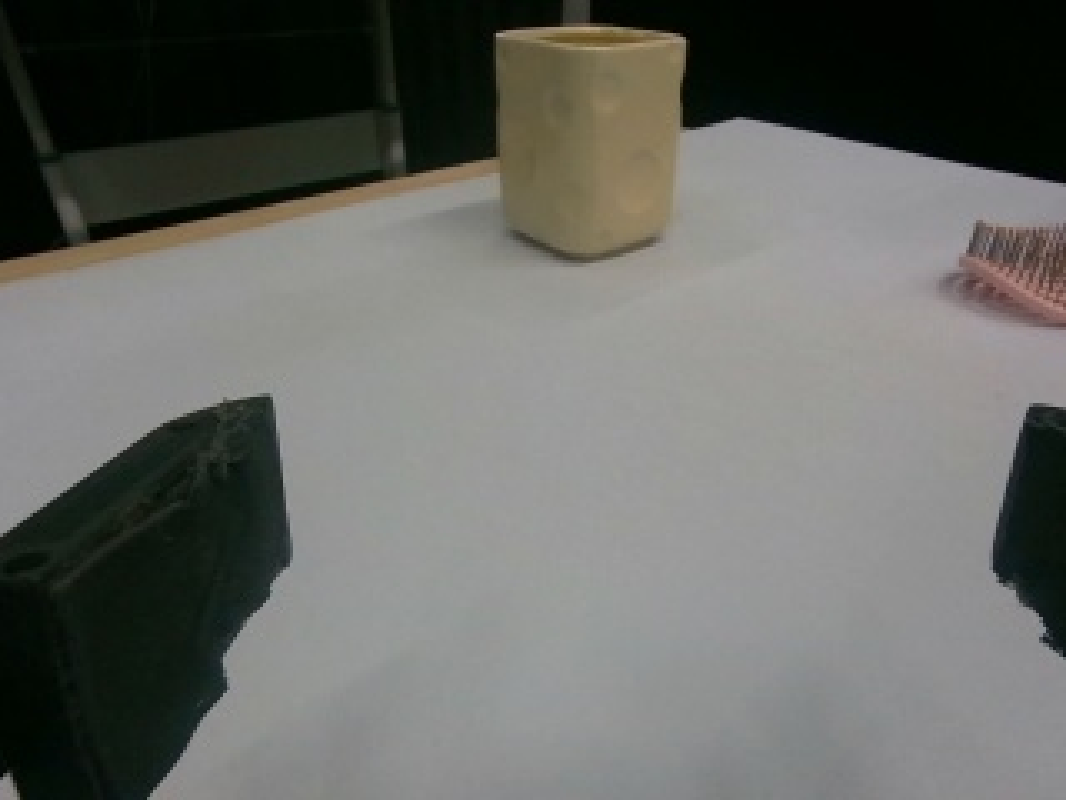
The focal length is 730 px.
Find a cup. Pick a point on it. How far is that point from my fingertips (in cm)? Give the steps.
Where the fingertips would meet: at (634, 448), depth: about 11.4 cm
Cup: at (584, 75), depth: about 34.7 cm
Ahead = object depth - fingertip depth = 34.7 - 11.4 = 23.3 cm
Right of the fingertips: about -0.4 cm
Down from the fingertips: about -16.4 cm
Total distance = sqrt(ahead^2 + right^2 + down^2) = sqrt(23.3^2 + (-0.4)^2 + (-16.4)^2) = 28.5 cm
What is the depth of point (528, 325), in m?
0.338
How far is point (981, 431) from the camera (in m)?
0.272
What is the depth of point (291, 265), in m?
0.395
